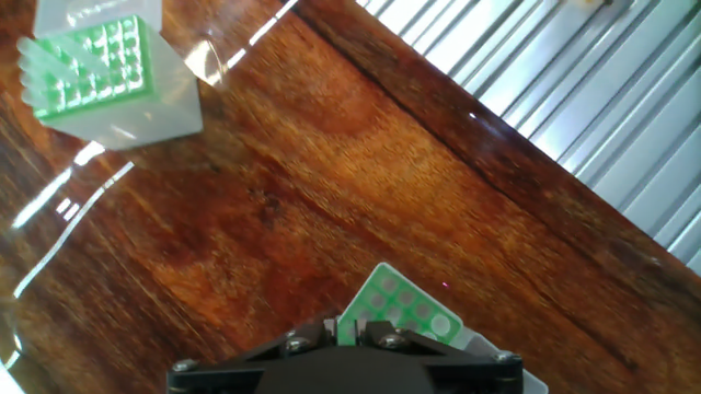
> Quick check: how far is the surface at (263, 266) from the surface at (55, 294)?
About 261mm
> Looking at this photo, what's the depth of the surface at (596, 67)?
About 572mm
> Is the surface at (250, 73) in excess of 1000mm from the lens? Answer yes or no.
No
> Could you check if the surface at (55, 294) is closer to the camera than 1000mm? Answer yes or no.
Yes
